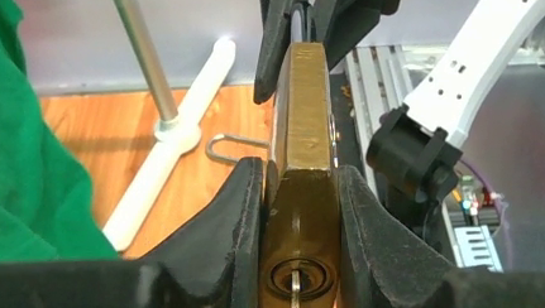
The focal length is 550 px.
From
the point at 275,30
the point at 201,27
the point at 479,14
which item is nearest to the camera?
the point at 275,30

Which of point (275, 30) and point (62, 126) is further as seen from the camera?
point (62, 126)

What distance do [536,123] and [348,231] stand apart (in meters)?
0.710

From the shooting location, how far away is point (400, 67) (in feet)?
2.667

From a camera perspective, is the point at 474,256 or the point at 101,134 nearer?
the point at 474,256

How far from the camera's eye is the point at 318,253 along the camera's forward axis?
0.359ft

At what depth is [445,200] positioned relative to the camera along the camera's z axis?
0.648 m

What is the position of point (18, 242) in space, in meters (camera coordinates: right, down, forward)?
(-0.175, 0.061, 0.395)

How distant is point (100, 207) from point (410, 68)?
0.476 meters

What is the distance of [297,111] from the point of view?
4.63 inches

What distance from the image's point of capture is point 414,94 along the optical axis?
0.531 m

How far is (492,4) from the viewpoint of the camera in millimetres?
492

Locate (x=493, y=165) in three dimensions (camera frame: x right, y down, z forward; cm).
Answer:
(27.6, 1.5, 66.6)

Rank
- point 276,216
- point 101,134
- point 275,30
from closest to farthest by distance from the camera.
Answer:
point 276,216 → point 275,30 → point 101,134

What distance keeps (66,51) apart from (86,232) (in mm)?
369

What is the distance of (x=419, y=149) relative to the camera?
0.519 m

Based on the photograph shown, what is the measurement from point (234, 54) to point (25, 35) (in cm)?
30.8

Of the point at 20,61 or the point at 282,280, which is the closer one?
the point at 282,280

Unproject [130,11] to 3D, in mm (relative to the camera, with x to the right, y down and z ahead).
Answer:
(-151, -153, 583)

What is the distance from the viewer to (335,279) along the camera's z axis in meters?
0.112

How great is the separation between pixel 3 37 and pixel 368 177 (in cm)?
48.8

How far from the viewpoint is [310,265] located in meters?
0.110

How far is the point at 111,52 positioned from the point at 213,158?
0.887 feet
